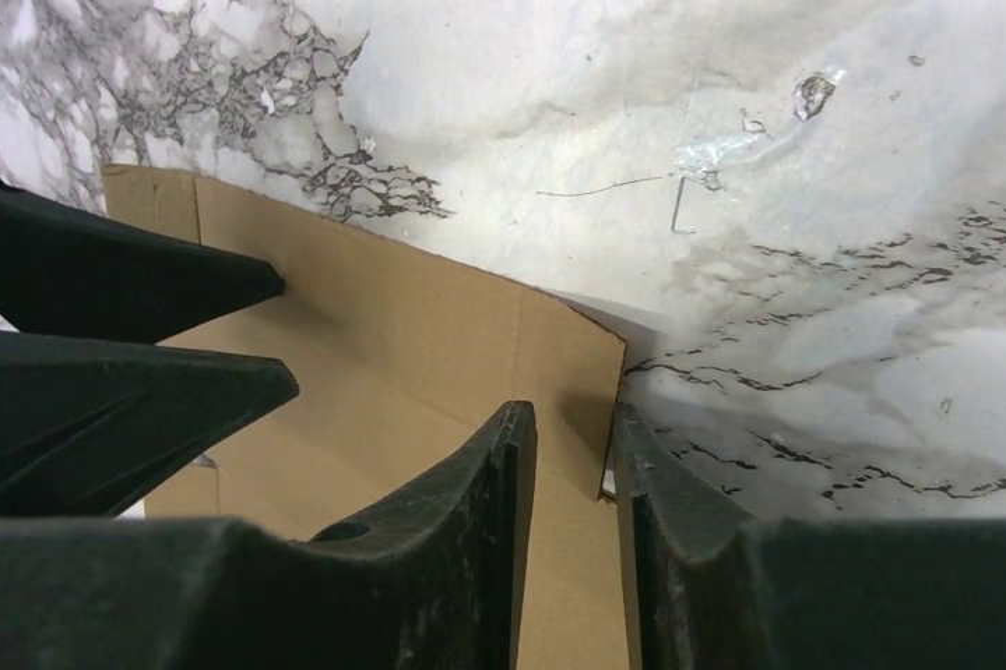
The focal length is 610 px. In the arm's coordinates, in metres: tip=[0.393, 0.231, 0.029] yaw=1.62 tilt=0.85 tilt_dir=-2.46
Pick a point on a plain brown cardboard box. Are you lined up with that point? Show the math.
Plain brown cardboard box: at (414, 341)
Where the gripper would land if lowered straight down: (597, 403)
Gap right in the picture ≈ -0.070 m
Gap up in the picture ≈ 0.008 m
Picture right, in the arm's axes = (cos(yaw), sin(yaw)) = (cos(1.62), sin(1.62)) = (-0.049, 0.999)
Picture up, in the arm's axes = (-sin(yaw), cos(yaw)) = (-0.999, -0.049)
Move = gap right * picture right + gap up * picture up = -0.070 * (-0.049, 0.999) + 0.008 * (-0.999, -0.049) = (-0.005, -0.070) m
New position = tip + move = (0.393, 0.231) + (-0.005, -0.070) = (0.388, 0.161) m
Distance to move = sqrt((-0.005)^2 + (-0.070)^2) = 0.070 m
Lined up (within 0.02 m)? 0.070 >= 0.02, so no
